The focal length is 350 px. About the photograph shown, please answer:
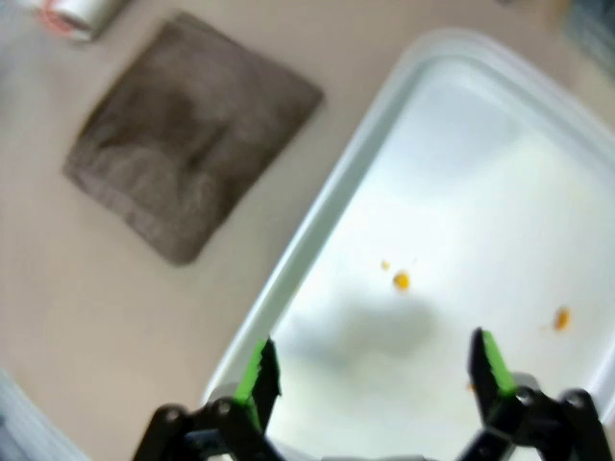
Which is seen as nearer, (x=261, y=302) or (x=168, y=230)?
(x=261, y=302)

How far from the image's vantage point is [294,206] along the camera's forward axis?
0.234 meters

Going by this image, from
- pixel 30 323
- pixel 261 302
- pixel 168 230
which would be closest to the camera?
pixel 261 302

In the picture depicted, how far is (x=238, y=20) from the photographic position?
246mm

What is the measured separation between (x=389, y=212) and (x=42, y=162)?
306 mm

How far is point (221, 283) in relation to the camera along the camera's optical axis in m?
0.237

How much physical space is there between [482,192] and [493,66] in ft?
0.311

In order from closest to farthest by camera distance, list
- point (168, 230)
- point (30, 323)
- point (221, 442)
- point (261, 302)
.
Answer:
point (221, 442)
point (261, 302)
point (168, 230)
point (30, 323)

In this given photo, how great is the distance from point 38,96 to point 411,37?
35.6cm

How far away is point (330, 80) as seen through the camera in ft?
0.774

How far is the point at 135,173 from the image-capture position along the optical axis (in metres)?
0.234

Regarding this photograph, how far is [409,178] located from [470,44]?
0.131 metres

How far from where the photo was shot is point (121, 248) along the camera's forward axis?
246mm

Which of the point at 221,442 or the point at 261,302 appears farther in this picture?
the point at 261,302

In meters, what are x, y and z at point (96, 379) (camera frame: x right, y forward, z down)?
(-0.175, 0.247, 0.118)

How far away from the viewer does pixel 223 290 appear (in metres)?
0.236

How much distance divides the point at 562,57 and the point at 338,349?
31.6 cm

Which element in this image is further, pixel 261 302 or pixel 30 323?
pixel 30 323

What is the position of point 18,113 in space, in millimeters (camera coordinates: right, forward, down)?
(-301, 267, -135)

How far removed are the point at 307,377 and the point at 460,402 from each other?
0.114 m

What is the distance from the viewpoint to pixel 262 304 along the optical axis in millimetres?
208

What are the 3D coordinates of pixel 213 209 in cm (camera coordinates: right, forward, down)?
(-6.0, 23.1, -2.1)

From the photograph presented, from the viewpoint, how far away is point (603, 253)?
207mm
